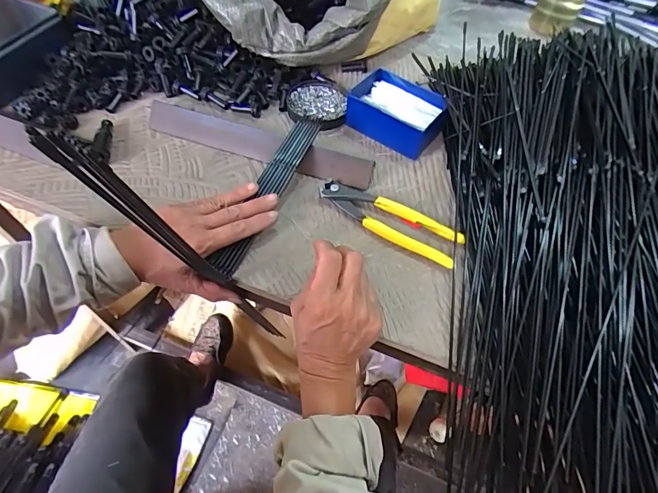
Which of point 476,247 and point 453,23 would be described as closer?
point 476,247

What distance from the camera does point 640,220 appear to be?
37.0 cm

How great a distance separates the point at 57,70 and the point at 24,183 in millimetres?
183

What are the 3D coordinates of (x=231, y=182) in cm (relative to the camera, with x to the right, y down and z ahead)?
(-11.5, -7.5, 48.1)

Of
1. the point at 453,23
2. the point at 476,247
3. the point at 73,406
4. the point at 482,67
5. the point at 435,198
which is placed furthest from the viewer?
the point at 73,406

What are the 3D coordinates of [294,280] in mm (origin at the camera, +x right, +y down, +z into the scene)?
(-34, 34, 410)

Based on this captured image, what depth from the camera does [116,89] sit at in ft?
1.784

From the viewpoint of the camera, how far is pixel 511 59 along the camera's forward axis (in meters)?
0.527

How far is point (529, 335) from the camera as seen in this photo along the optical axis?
13.64 inches

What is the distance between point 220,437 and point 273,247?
832 mm

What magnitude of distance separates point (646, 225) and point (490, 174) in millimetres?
145

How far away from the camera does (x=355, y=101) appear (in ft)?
1.657

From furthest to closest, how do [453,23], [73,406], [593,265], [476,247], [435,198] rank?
[73,406], [453,23], [435,198], [476,247], [593,265]

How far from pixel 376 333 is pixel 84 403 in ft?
3.431

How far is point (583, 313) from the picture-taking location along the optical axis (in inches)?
13.46

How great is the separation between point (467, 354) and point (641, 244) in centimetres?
18.0

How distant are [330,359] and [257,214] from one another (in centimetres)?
16.3

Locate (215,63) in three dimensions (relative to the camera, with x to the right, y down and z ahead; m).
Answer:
(-0.158, -0.254, 0.568)

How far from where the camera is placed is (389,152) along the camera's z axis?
514 millimetres

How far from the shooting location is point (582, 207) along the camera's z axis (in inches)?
15.37

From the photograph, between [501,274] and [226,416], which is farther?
[226,416]

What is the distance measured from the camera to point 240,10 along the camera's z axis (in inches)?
20.80

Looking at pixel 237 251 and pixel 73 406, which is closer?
pixel 237 251
